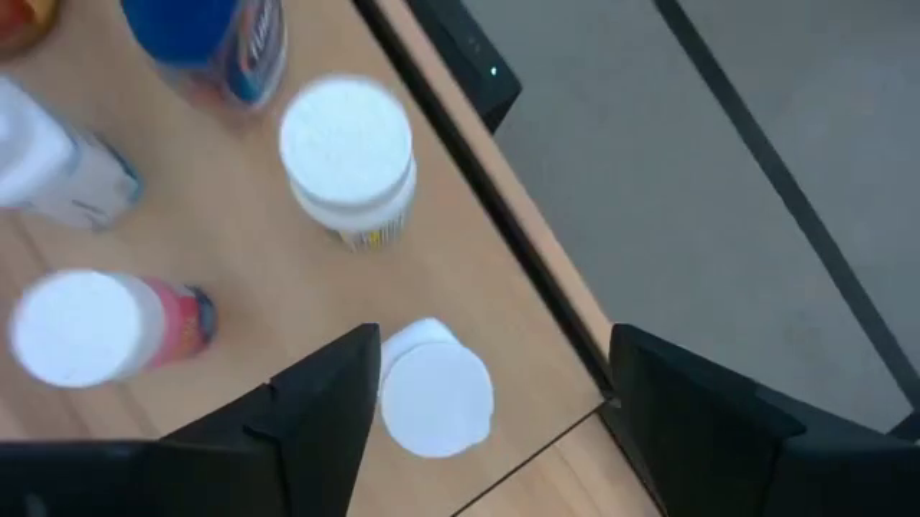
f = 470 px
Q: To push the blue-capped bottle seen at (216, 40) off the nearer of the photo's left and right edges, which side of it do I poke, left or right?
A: Right
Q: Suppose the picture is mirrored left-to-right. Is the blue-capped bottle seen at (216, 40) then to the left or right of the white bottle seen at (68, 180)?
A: Left
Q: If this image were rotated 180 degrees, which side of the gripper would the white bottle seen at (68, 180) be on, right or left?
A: Right
